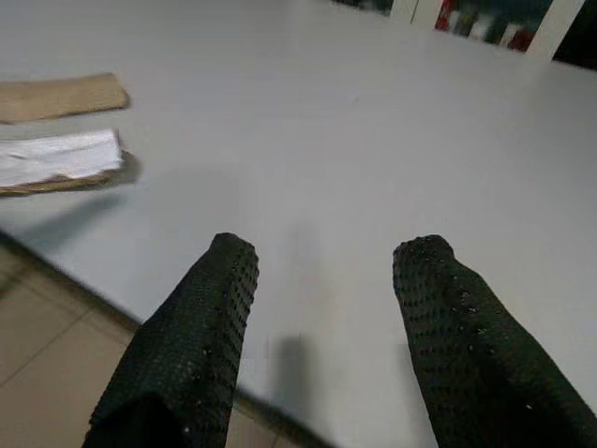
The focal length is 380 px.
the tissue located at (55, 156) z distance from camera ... 20.4 cm.
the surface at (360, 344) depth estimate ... 15.1 cm.
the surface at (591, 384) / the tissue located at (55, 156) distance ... 26.8 cm.
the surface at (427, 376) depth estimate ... 8.0 cm.
